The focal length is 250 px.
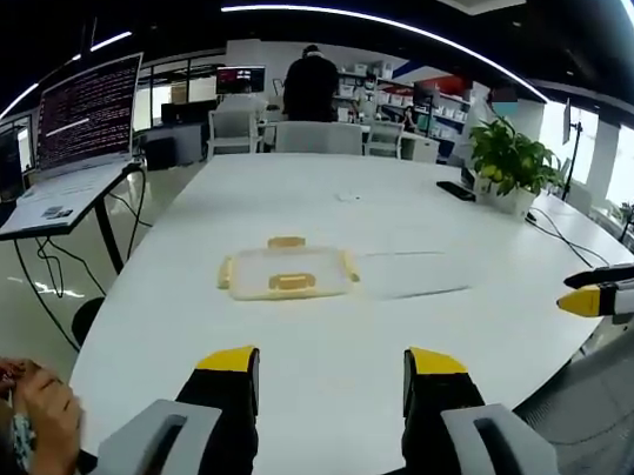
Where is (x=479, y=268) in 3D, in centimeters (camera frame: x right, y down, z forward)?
(31.0, 6.1, 40.2)

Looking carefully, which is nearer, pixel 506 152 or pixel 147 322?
pixel 147 322

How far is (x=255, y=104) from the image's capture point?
231.4 cm

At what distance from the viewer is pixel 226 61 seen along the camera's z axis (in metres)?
4.272

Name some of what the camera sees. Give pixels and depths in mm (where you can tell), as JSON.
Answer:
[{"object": "white table", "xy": [348, 358], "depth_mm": 248}, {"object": "clear plastic container", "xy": [287, 272]}, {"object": "floor", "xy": [13, 305]}]

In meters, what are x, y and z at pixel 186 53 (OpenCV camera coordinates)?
(-3.052, -4.133, 3.900)

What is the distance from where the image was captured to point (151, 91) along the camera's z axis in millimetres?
3864

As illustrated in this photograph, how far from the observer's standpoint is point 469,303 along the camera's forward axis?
32.2 cm

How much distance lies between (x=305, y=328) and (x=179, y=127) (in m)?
4.847

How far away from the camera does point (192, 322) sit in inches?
10.65

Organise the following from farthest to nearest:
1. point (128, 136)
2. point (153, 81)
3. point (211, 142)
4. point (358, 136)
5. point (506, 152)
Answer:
point (153, 81)
point (128, 136)
point (211, 142)
point (358, 136)
point (506, 152)

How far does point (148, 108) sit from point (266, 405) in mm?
6086

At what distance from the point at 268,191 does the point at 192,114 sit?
507.6 cm

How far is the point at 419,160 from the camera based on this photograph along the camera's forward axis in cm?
325.6

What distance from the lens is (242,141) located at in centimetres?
235.0

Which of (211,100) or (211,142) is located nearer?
(211,142)

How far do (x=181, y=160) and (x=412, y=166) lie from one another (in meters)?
4.348

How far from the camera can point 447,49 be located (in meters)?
3.848
